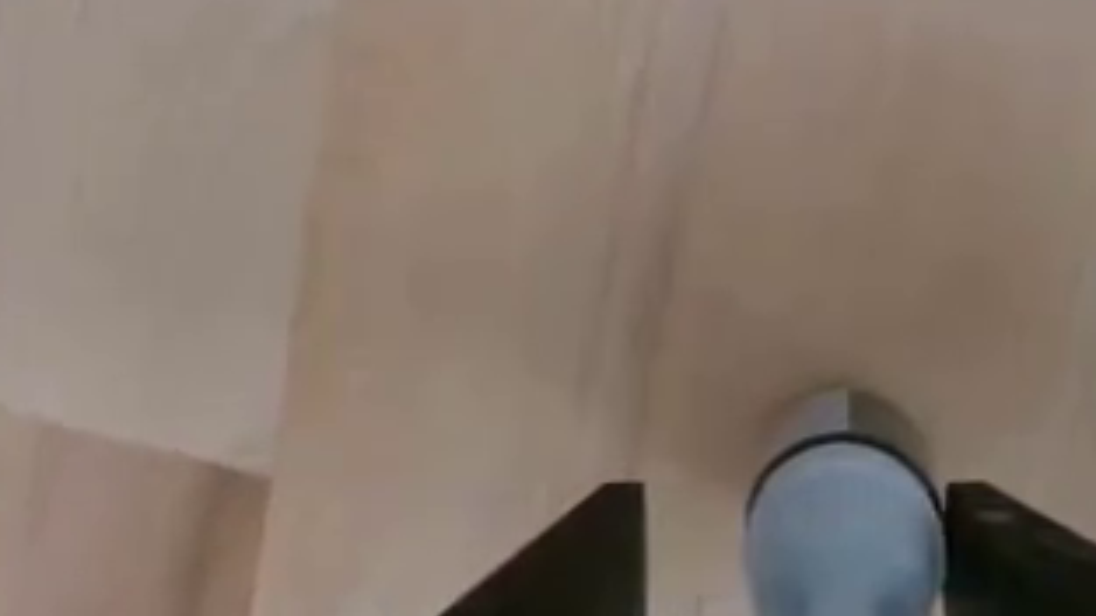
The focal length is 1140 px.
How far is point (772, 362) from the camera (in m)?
0.129
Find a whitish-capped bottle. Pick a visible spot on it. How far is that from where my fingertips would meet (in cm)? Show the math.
Where the fingertips would meet: pixel (807, 526), depth ≈ 10.9 cm
Whitish-capped bottle: pixel (838, 558), depth ≈ 9.5 cm
Forward = object depth − fingertip depth = 9.5 − 10.9 = -1.4 cm
Right of the fingertips ≈ 0.1 cm
Down from the fingertips ≈ 0.0 cm
Distance = √(forward² + right² + down²) = √((-1.4)² + 0.1² + 0.0²) = 1.4 cm
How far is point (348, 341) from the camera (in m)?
0.135
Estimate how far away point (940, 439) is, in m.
0.128
